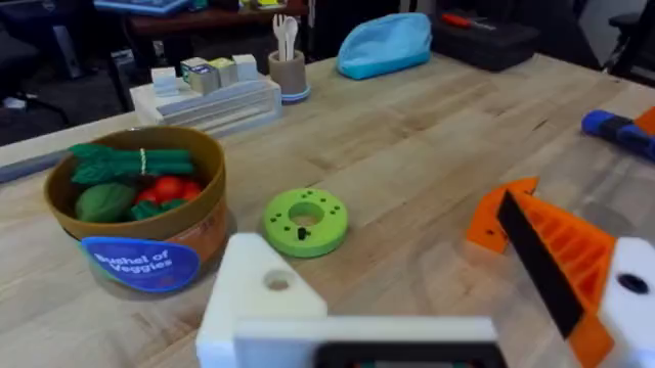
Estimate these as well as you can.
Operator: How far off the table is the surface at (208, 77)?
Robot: Its height is 7.3 cm.
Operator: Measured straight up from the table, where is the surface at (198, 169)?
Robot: It's 5.9 cm up.
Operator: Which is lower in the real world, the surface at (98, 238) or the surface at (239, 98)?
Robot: It's the surface at (239, 98).
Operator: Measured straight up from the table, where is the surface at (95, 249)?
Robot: It's 7.1 cm up.
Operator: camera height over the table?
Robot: It's 28.5 cm up.
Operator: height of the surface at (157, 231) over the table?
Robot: It's 8.5 cm up.
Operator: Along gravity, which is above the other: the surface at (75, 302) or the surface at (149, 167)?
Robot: It's the surface at (149, 167).
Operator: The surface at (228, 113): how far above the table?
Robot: It's 2.2 cm up.
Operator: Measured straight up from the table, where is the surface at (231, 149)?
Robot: Its height is 0.0 cm.
